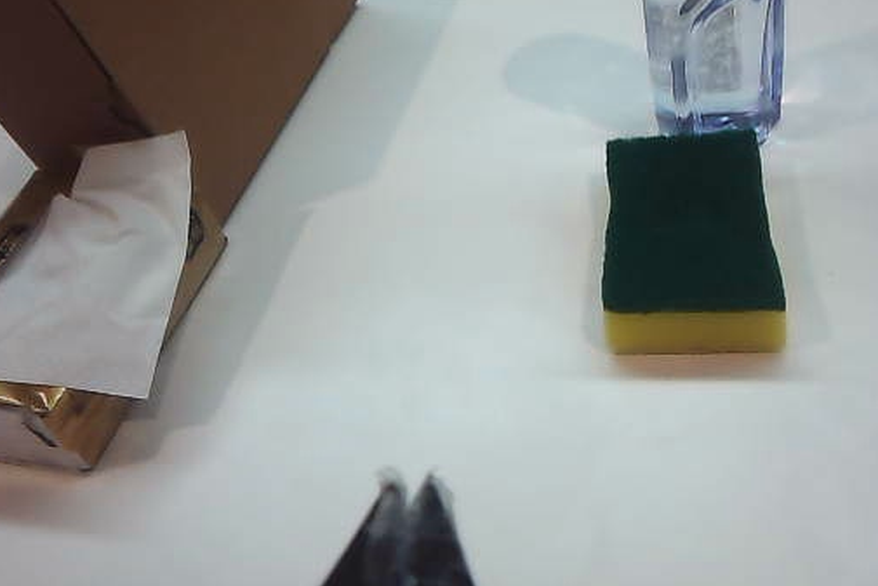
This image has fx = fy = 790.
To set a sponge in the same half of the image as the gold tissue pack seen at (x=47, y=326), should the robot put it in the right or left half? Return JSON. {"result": "left"}
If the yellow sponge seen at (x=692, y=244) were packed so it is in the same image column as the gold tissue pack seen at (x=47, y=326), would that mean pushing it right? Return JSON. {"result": "no"}
